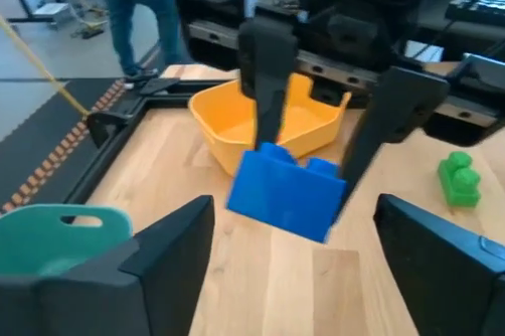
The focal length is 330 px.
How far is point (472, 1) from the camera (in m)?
0.640
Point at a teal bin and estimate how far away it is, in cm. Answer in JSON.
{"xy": [27, 244], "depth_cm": 32.5}
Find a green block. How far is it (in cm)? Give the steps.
Position in the image: (459, 178)
Endpoints: (440, 179), (480, 179)
Apparent size = 480 - 440 = 40 px
Physical size ~ 4.5 cm
Distance from the camera = focal length * physical size / apparent size = 330 * 4.5 / 40 = 37.1 cm
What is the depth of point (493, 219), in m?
0.366
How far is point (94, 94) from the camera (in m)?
2.421
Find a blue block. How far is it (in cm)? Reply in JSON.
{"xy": [285, 194], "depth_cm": 11.7}
